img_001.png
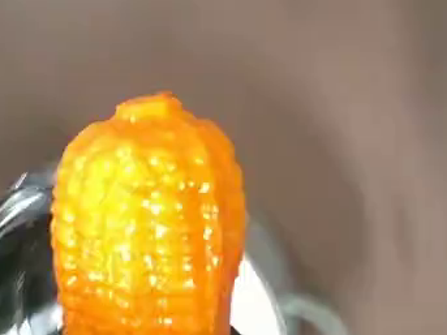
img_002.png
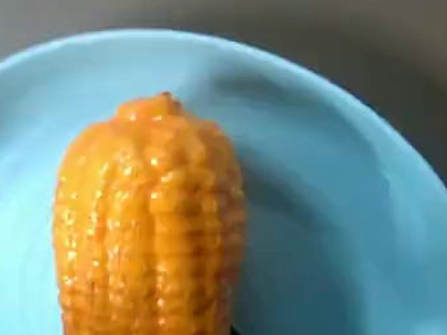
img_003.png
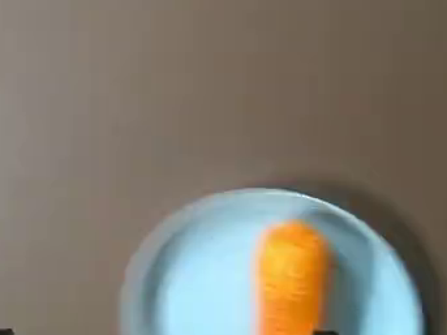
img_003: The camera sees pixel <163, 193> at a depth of 333 millimeters.
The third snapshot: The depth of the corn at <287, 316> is 296 millimeters.
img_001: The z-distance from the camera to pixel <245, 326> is 420 millimeters.
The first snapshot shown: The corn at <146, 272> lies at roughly 97 millimeters from the camera.
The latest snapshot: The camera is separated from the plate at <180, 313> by 344 millimeters.
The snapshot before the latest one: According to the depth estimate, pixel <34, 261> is 162 millimeters from the camera.
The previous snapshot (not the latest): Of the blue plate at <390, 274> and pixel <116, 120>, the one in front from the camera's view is pixel <116, 120>.
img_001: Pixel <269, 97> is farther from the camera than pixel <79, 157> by 308 millimeters.
